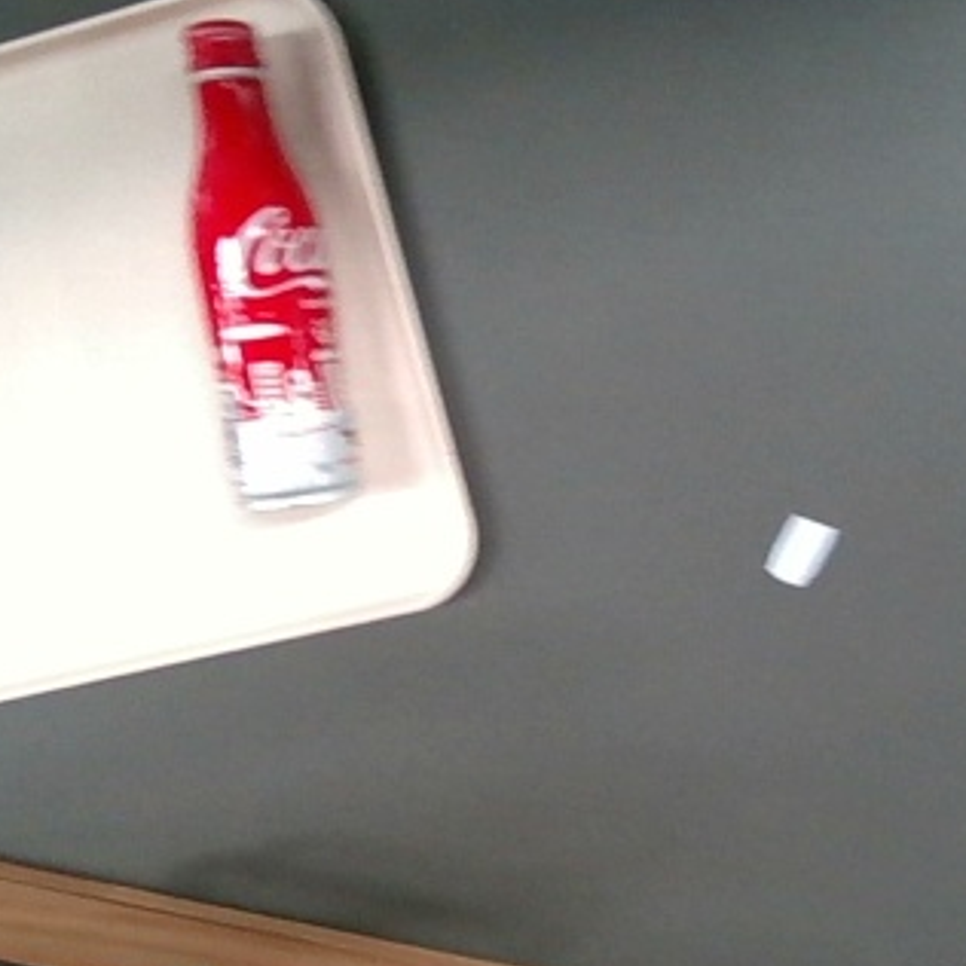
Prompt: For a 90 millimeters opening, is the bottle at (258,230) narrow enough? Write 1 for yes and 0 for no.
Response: 1

